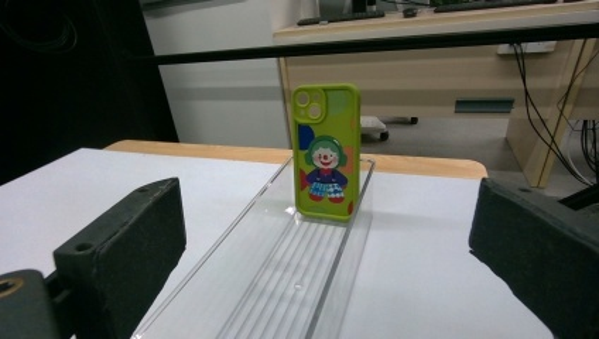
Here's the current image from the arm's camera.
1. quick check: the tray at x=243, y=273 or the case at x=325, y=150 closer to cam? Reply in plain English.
Out of the tray at x=243, y=273 and the case at x=325, y=150, closest to the camera is the tray.
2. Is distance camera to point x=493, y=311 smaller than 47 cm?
Yes.
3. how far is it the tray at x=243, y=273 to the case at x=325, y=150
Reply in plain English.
Straight-line distance, the tray at x=243, y=273 to the case at x=325, y=150: 15.3 cm.
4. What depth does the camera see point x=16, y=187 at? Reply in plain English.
Point x=16, y=187 lies at roughly 54.5 cm from the camera.
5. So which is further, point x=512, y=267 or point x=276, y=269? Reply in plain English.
When point x=512, y=267 and point x=276, y=269 are compared by camera distance, the farther is point x=276, y=269.
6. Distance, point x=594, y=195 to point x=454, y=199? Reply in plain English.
Between point x=594, y=195 and point x=454, y=199, the distance is 101.1 cm.
